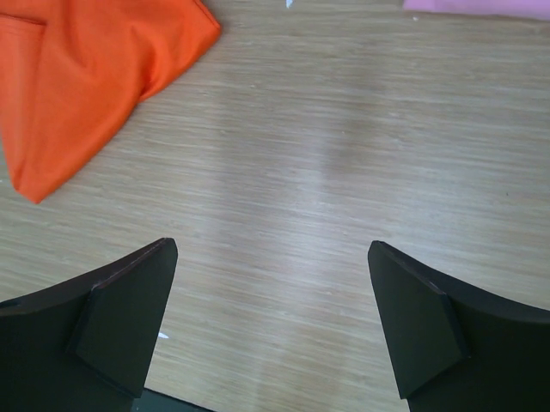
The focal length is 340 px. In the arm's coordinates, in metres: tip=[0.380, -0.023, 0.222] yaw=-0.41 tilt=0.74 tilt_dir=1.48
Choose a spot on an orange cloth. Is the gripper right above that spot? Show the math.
Orange cloth: pixel (82, 60)
Going straight down, the gripper lands at: (328, 189)
Error right in the image ≈ -0.273 m
Error up in the image ≈ 0.136 m
Image right, in the arm's axes = (cos(yaw), sin(yaw)) = (cos(-0.41), sin(-0.41)) = (0.917, -0.399)
Image up, in the arm's axes = (-sin(yaw), cos(yaw)) = (0.399, 0.917)
Move = error right × image right + error up × image up = -0.273 × (0.917, -0.399) + 0.136 × (0.399, 0.917) = (-0.196, 0.234) m
New position = tip + move = (0.380, -0.023) + (-0.196, 0.234) = (0.184, 0.211) m
Distance to move = √((-0.196)² + 0.234²) = 0.305 m
Lined up (within 0.02 m)? 0.305 ≥ 0.02, so no
